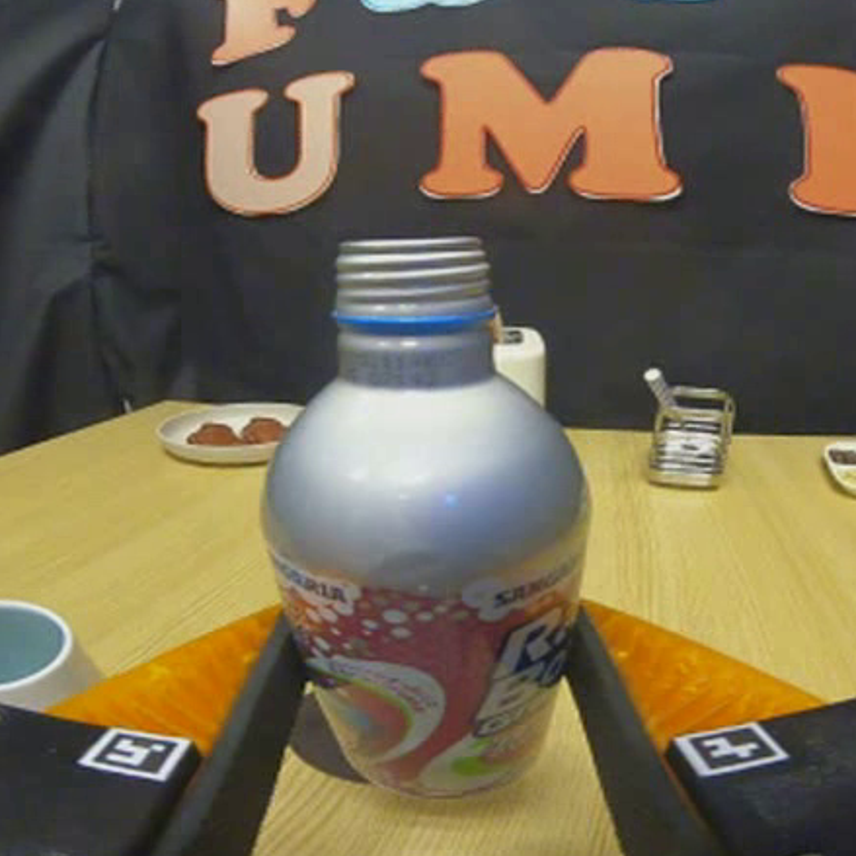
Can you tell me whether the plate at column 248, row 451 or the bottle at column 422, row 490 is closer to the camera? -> the bottle
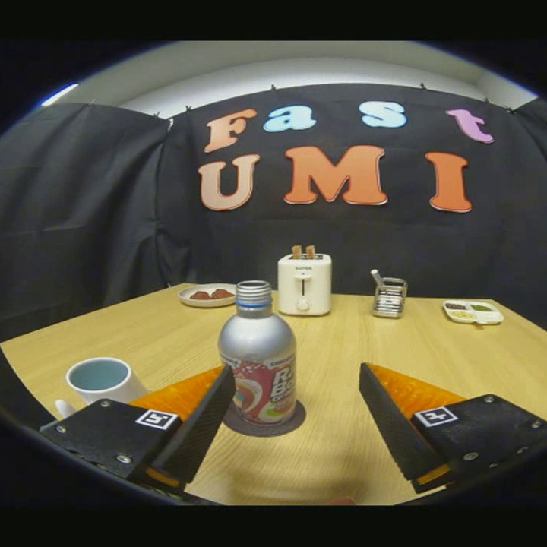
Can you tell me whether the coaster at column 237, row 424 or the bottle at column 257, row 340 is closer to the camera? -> the bottle
